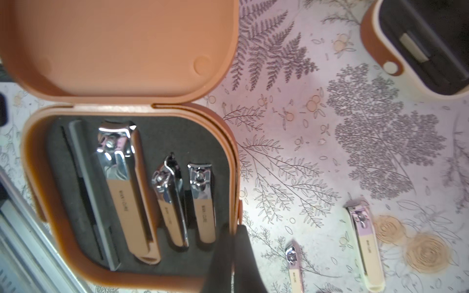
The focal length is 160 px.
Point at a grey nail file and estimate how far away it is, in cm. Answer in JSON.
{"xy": [83, 155], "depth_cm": 8.7}
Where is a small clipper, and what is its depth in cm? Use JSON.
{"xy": [199, 171], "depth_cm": 8.9}
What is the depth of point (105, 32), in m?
0.078
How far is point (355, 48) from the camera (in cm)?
16.4
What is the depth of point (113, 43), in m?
0.078
